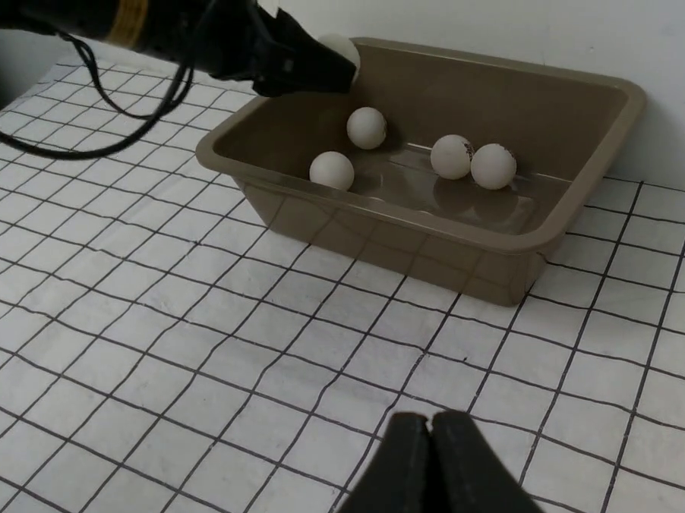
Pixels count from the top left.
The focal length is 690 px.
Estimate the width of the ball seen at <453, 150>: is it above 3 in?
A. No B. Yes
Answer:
A
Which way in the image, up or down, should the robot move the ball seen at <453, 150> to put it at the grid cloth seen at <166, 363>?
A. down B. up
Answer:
A
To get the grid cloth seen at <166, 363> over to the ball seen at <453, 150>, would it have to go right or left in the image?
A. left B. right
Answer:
B
